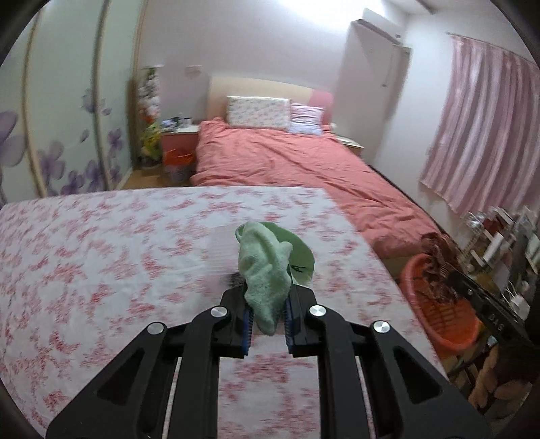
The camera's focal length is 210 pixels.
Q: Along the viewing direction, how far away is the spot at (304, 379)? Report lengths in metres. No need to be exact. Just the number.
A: 0.2
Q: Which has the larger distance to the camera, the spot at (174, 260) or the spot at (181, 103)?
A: spot at (181, 103)
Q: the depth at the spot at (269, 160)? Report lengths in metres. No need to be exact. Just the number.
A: 1.4
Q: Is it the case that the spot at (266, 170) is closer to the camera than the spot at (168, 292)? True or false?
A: False
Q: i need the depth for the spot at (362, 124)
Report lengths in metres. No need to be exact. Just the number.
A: 2.6
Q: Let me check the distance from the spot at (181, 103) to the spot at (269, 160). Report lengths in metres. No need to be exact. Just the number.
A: 1.4
